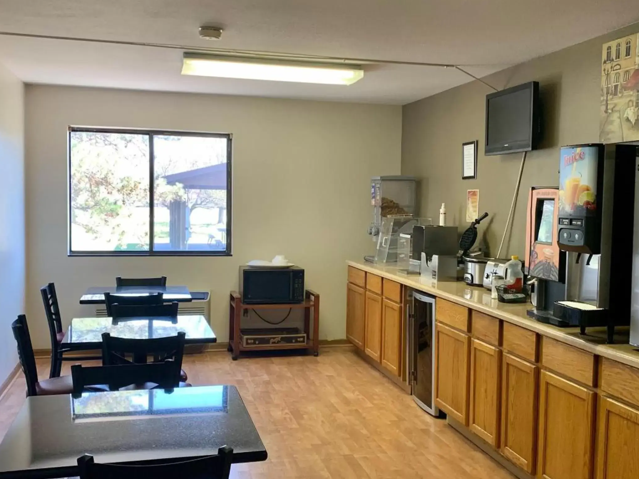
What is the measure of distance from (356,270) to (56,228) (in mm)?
2829

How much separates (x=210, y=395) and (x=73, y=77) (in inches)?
157

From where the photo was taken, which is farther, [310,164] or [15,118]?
[310,164]

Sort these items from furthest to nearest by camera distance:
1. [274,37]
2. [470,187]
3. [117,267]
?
1. [117,267]
2. [470,187]
3. [274,37]

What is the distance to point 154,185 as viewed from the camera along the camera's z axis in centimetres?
651

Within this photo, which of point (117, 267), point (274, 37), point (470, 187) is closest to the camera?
point (274, 37)

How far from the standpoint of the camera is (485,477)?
3.64m

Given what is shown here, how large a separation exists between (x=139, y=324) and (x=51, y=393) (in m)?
0.64

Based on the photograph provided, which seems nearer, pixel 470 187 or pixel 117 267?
pixel 470 187

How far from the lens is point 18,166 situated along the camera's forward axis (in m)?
5.87

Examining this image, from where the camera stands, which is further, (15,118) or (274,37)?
(15,118)

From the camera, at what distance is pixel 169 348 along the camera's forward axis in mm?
3204

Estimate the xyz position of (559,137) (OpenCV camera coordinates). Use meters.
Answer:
(1.51, -0.64, 4.19)

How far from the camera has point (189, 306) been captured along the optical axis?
640 centimetres

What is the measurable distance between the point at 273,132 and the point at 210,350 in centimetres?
224

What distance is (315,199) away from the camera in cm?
685

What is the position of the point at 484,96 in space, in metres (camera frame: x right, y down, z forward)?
(1.28, -1.11, 5.17)

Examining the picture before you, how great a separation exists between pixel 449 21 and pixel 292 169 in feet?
11.0

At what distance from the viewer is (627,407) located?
8.71 ft

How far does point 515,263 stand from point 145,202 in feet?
12.5

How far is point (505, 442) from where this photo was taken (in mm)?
3646

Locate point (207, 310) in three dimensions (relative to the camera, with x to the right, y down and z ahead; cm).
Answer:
(-109, 69, 653)

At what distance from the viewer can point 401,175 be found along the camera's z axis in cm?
682
